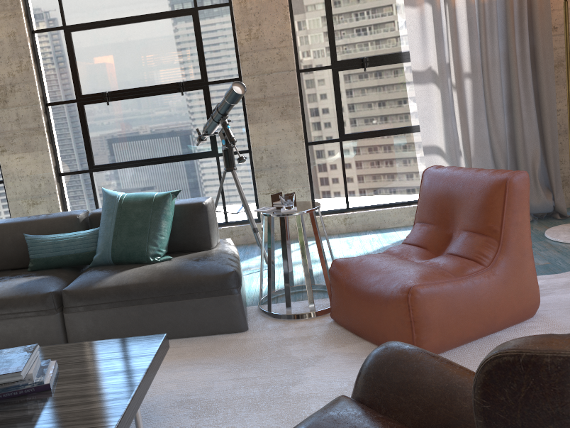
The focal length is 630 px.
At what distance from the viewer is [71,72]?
541 centimetres

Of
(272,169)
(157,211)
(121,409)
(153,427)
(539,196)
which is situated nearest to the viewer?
(121,409)

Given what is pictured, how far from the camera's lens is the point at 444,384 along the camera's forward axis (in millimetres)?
1636

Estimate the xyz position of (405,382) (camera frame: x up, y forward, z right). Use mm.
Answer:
(-451, 1695, 321)

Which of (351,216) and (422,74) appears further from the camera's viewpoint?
(351,216)

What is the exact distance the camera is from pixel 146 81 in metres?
5.42

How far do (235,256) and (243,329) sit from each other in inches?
21.3

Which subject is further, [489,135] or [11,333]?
[489,135]

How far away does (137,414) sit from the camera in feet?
7.69

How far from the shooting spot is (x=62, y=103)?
5466 millimetres

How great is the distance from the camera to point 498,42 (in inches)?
199

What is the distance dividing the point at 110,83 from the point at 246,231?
68.9 inches

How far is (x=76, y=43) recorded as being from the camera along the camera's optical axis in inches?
211

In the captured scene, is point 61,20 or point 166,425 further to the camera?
point 61,20

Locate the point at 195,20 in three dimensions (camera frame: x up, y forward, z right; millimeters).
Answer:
(1642, 5298, -761)

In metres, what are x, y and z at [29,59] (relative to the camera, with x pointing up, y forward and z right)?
(1.33, 5.33, -2.20)

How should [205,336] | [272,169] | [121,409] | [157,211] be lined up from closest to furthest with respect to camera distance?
1. [121,409]
2. [205,336]
3. [157,211]
4. [272,169]

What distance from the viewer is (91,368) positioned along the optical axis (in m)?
2.49

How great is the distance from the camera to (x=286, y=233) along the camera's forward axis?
3984 millimetres

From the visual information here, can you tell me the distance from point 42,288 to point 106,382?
4.83 feet

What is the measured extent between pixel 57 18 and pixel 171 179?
1.68 meters

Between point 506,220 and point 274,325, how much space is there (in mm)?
1367

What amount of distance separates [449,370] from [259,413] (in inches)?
45.2
